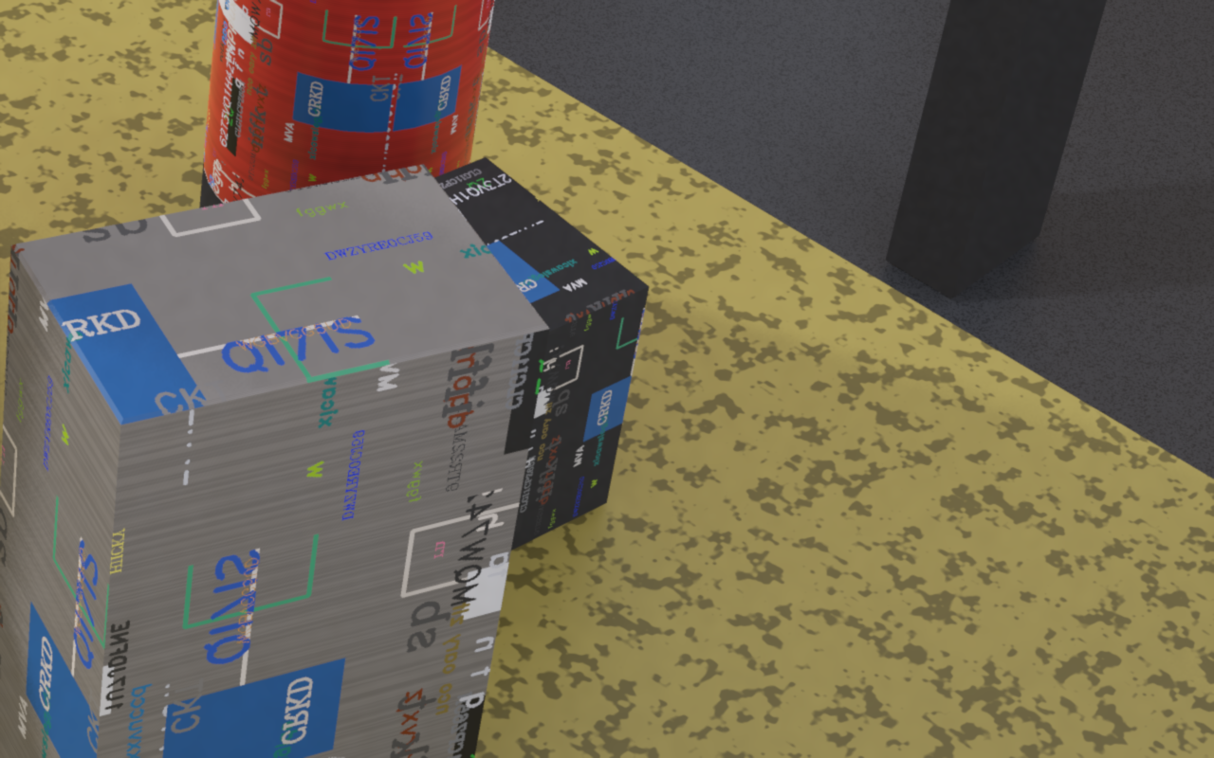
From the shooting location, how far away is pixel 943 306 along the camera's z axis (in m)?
2.58

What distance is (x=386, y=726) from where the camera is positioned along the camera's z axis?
77.2 cm

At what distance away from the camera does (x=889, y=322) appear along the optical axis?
1024 mm

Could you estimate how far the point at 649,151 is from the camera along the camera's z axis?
1.07 meters

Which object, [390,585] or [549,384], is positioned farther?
[549,384]

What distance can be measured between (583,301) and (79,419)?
216 millimetres

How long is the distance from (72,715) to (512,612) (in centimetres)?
18.7

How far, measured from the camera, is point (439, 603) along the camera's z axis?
0.75 metres

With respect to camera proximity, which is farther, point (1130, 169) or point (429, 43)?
point (1130, 169)

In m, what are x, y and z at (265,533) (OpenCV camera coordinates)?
(-0.072, 0.033, 0.711)

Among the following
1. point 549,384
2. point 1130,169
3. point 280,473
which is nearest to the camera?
point 280,473

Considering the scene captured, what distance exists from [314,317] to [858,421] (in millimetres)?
313

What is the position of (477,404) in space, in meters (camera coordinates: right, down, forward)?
(-0.027, 0.005, 0.718)

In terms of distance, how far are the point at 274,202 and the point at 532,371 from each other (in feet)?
0.22

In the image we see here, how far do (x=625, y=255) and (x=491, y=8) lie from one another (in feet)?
0.41

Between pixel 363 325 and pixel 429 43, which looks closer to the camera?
pixel 363 325

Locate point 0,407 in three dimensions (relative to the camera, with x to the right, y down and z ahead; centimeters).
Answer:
(-16.8, 0.8, 93.5)

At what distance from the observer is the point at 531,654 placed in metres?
0.89

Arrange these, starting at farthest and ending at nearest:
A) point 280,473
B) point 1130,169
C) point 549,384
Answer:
point 1130,169, point 549,384, point 280,473

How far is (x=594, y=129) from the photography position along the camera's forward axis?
3.542 ft

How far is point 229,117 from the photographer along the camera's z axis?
93.7 cm

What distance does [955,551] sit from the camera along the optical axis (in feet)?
3.11

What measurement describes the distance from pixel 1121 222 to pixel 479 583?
6.563 ft
